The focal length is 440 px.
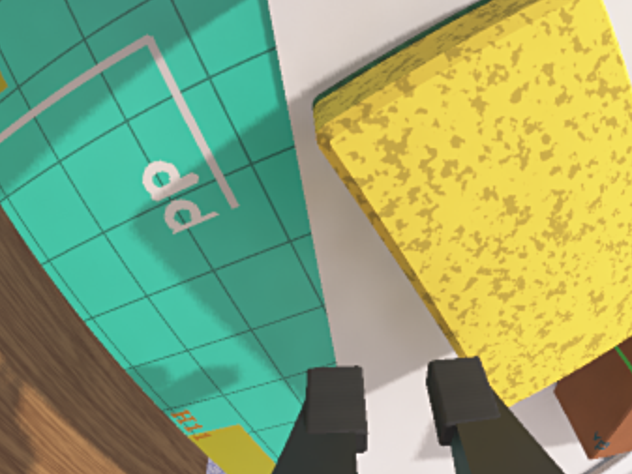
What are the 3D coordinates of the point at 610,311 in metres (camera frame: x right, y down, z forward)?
(0.068, 0.017, 0.085)

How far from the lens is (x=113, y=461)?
0.355 m

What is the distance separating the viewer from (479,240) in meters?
0.074

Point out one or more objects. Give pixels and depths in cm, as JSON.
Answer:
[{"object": "sponge", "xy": [509, 180], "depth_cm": 6.9}, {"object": "hex key", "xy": [597, 471], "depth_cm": 17.4}]

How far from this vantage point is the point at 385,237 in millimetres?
75

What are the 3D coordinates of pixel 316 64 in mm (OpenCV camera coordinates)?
(0, -36, 87)

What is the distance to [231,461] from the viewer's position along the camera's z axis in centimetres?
15.4

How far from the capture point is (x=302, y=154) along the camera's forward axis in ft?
0.316

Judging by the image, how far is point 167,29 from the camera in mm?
82

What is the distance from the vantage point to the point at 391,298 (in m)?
0.116

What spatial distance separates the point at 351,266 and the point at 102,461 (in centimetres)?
37.1

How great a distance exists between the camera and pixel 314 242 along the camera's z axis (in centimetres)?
10.7
